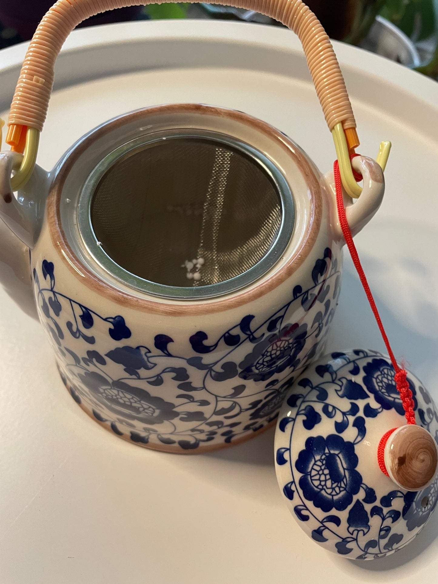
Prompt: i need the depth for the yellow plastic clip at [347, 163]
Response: Roughly 26.9cm.

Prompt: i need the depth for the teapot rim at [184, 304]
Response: Roughly 26.0cm.

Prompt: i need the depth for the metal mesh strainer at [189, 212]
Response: Roughly 35.0cm.

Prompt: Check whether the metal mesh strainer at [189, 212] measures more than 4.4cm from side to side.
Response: yes

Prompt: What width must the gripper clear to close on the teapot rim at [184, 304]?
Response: I'd say 9.3cm.

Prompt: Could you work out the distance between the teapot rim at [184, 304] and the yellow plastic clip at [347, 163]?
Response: Just about 7.3cm.

